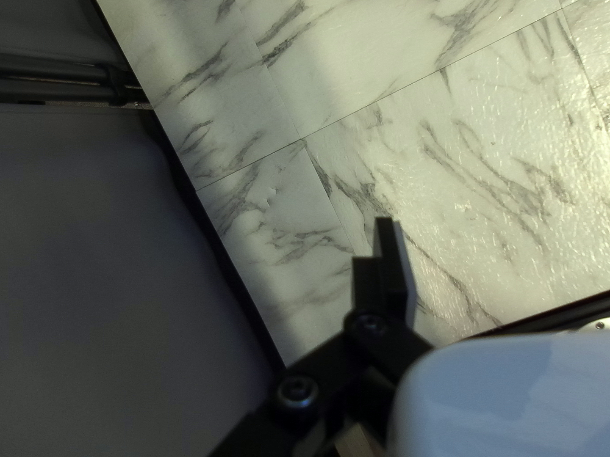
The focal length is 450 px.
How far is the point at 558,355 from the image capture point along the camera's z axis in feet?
0.247

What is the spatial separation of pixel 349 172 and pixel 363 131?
50mm

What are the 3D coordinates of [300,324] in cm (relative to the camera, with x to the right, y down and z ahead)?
(-0.5, 12.7, 61.1)

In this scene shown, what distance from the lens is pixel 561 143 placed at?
489 mm

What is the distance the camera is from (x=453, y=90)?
0.505m

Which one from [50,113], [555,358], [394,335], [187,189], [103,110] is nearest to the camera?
[555,358]

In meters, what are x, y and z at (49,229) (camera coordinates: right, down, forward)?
(-0.222, 0.001, 0.420)

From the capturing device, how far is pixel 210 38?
0.558m

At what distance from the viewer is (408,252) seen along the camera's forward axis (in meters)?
0.556

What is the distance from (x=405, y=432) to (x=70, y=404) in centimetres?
37.5

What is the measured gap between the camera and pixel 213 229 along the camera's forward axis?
61.4 cm

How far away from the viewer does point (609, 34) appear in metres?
0.456

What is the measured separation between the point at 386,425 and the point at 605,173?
49.8 centimetres

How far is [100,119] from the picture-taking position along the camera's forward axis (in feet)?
1.780

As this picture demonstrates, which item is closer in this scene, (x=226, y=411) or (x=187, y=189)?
(x=226, y=411)

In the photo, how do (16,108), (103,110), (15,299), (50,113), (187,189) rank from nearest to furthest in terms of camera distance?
(15,299) → (16,108) → (50,113) → (103,110) → (187,189)

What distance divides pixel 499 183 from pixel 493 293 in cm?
13.2

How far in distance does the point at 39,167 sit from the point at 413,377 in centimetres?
45.1

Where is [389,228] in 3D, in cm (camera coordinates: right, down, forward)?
(2.5, 0.0, 13.6)

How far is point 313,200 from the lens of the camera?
571mm

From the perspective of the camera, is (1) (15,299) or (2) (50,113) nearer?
(1) (15,299)

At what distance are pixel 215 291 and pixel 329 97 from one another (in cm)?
27.9

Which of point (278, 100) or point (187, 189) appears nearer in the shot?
point (278, 100)
